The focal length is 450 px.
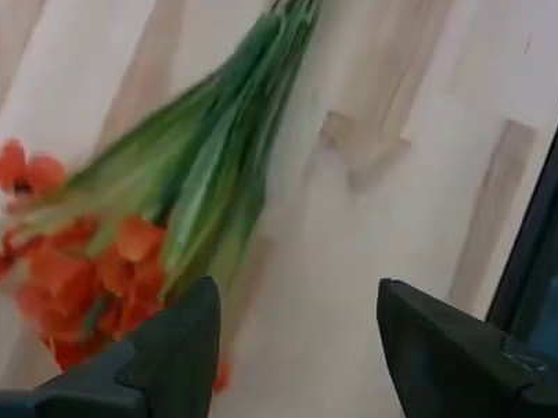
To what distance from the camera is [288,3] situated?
19.7cm

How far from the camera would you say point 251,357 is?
196 mm

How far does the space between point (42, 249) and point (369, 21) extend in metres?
0.168

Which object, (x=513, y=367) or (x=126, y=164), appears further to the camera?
(x=126, y=164)

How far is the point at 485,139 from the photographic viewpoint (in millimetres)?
205

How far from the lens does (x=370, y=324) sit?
19.9cm

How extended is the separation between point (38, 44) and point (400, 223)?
0.180 metres

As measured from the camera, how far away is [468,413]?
6.9 cm

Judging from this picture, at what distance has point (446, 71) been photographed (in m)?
0.205

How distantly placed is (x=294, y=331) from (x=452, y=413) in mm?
128

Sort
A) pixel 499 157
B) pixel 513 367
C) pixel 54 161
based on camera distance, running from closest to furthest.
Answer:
pixel 513 367, pixel 54 161, pixel 499 157

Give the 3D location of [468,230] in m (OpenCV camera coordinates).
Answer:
(0.084, 0.010, 0.203)

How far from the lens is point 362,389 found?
198 mm

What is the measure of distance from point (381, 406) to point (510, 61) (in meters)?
0.165

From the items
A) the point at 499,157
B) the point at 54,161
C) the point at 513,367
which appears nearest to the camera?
the point at 513,367

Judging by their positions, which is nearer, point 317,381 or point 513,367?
point 513,367

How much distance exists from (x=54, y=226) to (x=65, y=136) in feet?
0.143

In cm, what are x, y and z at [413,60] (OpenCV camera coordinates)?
(6.0, -6.7, 20.4)

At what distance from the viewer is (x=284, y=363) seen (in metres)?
0.197

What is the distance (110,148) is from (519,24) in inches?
7.46

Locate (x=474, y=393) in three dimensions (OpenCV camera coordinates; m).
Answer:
(0.029, 0.028, 0.068)

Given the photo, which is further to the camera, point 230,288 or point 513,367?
point 230,288

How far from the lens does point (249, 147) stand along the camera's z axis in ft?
0.609
